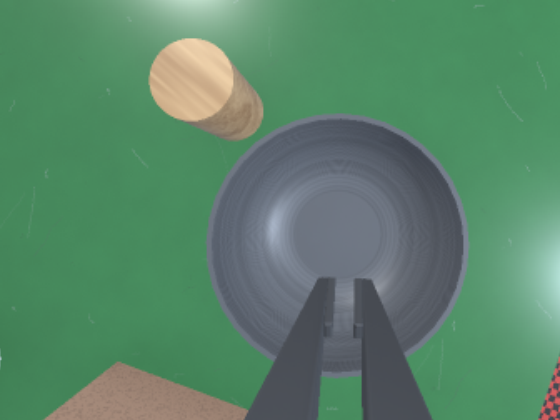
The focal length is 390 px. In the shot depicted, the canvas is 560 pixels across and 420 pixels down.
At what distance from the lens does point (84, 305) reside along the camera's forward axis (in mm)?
300

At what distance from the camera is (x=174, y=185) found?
11.27 inches

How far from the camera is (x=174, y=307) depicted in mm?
291

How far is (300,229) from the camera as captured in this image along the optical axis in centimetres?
27.1

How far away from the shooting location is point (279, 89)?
0.272 meters

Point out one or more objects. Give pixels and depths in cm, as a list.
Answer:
- bowl (339, 227): 26.7 cm
- cylinder (205, 90): 19.8 cm

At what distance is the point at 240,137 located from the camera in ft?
0.882

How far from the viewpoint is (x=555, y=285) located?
0.820 ft

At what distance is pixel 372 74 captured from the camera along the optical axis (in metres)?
0.261

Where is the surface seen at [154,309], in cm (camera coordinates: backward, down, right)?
(-29.3, 6.5, -8.1)
